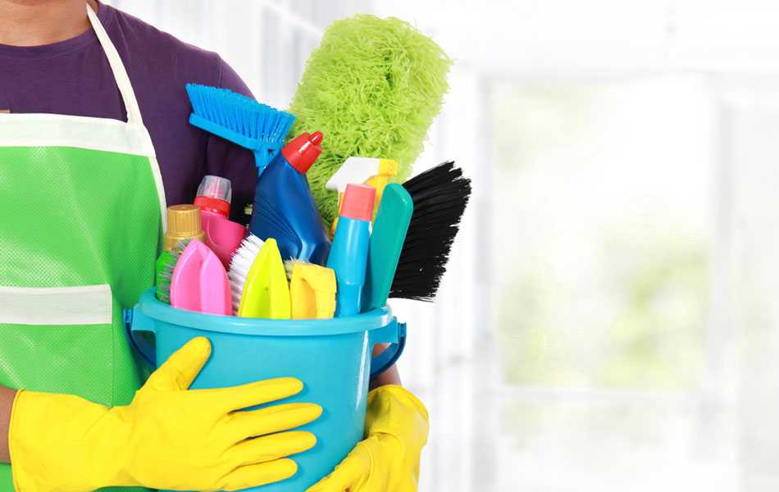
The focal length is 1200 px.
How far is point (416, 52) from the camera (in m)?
1.367
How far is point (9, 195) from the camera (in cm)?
127.8
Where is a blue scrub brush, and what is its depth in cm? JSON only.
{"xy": [240, 120], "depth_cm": 136.9}
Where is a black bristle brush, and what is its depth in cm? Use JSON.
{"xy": [430, 230], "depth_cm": 129.7}
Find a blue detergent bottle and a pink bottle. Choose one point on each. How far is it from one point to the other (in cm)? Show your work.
Blue detergent bottle: pixel (292, 203), depth ≈ 121.6 cm
Pink bottle: pixel (218, 218), depth ≈ 126.8 cm
Difference in the image plane ≈ 8.4 cm
Depth difference = 126.8 - 121.6 = 5.2 cm
Distance = √(difference in the image plane² + depth difference²) = √(8.4² + 5.2²) = 9.9 cm
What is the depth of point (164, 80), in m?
1.441
